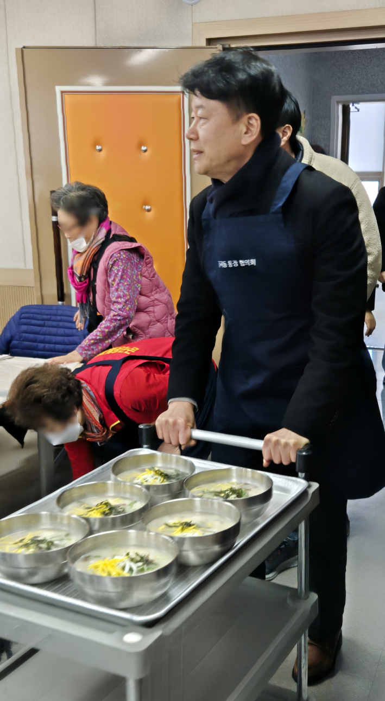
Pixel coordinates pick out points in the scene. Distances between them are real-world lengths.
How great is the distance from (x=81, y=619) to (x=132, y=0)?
3872 mm

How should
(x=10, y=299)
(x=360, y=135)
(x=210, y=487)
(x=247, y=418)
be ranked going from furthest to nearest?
(x=360, y=135), (x=10, y=299), (x=247, y=418), (x=210, y=487)

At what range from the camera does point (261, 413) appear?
1.47 metres

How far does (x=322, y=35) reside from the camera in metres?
3.51

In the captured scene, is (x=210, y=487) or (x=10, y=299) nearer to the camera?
(x=210, y=487)

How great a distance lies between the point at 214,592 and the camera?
0.89 meters

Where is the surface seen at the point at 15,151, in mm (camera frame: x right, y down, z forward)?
(-1195, -1343, 4312)

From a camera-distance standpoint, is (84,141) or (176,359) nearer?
(176,359)

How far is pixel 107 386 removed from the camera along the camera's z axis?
7.16 ft

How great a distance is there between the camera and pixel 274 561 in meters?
2.22

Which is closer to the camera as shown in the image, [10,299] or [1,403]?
[1,403]

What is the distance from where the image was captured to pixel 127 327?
265 cm

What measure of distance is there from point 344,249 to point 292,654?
118 cm

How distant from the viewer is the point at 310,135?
7.18 metres

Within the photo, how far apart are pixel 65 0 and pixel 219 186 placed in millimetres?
3300

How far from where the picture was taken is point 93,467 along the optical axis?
2508 millimetres

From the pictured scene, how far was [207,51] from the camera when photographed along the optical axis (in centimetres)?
351

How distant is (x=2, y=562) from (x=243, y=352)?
73cm

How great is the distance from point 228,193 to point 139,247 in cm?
132

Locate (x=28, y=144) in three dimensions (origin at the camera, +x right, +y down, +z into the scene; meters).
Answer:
(-0.99, -1.25, 3.87)

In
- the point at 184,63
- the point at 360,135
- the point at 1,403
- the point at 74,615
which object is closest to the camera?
the point at 74,615

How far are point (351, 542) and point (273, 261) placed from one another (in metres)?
1.54

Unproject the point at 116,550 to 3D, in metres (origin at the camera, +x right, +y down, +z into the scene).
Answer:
(-0.11, 0.30, 0.96)
